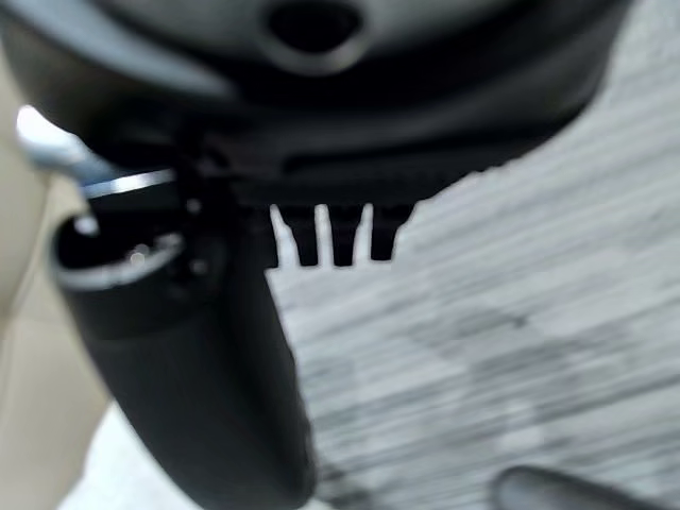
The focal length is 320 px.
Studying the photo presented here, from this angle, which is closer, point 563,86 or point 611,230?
point 563,86

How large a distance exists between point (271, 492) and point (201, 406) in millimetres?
40

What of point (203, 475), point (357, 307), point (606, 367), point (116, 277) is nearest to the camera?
point (116, 277)

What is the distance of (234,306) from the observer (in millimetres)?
61

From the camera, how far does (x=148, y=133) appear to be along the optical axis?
0.048 meters

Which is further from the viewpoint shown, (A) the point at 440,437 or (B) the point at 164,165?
(A) the point at 440,437

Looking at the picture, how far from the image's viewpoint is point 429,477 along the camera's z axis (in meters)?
0.218

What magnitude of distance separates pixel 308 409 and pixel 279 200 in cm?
24.5

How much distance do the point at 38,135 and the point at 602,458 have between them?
28.0 cm

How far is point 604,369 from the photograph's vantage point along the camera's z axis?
0.203 meters

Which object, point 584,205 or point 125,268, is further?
point 584,205

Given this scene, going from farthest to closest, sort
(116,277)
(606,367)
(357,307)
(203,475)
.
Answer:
(357,307)
(606,367)
(203,475)
(116,277)

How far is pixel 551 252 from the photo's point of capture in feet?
0.795

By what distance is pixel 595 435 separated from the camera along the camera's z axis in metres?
0.193

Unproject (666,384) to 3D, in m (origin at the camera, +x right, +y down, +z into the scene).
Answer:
(0.197, 0.071, 0.190)

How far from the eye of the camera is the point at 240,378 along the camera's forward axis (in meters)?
0.066

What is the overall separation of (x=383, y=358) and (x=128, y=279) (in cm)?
23.6

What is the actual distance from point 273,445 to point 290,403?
0.011m

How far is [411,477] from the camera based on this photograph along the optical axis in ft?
0.730

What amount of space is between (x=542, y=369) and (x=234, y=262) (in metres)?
0.231

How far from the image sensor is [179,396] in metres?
0.061

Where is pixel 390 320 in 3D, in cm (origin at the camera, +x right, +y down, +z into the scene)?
(4.4, 4.7, 27.2)

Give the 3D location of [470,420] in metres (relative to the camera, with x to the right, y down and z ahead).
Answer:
(0.091, 0.107, 0.222)
